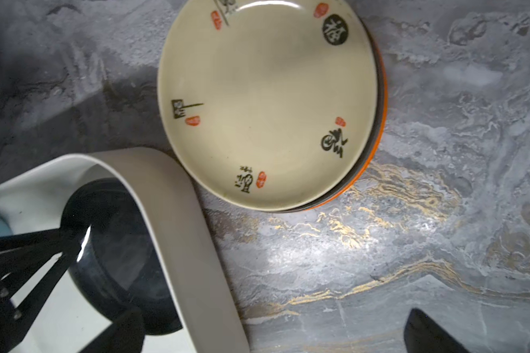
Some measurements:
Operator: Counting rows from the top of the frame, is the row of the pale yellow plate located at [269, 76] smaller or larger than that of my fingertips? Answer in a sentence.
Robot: The row number is smaller for the pale yellow plate located at [269, 76].
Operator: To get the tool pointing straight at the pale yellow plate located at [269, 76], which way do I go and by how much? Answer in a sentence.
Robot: Move 0.001 m to the left and 0.057 m up to align with the pale yellow plate.
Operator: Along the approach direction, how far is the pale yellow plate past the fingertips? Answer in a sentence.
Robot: That'd be 0.145 m.
